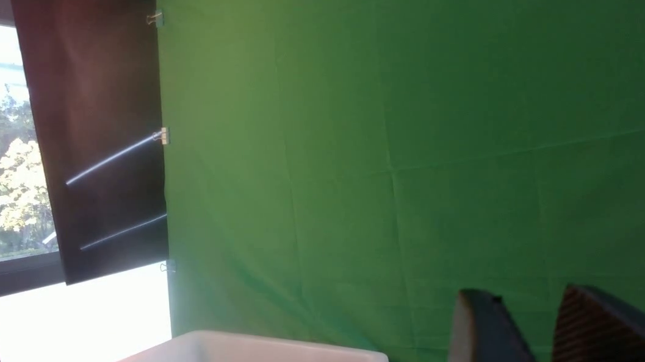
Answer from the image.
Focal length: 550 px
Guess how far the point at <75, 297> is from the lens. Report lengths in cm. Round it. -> I'd say 135 cm.
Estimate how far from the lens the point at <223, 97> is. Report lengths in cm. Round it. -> Depth: 99 cm.
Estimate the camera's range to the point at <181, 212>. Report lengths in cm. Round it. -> The point at <181, 212> sits about 106 cm away.
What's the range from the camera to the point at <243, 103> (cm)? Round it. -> Estimated at 97 cm.
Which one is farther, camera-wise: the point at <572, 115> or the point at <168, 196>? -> The point at <168, 196> is farther.
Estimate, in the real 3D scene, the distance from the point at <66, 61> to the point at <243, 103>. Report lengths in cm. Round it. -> That's roughly 37 cm.
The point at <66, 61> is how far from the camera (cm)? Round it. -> The depth is 106 cm.
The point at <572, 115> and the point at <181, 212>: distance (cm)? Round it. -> I get 70 cm.
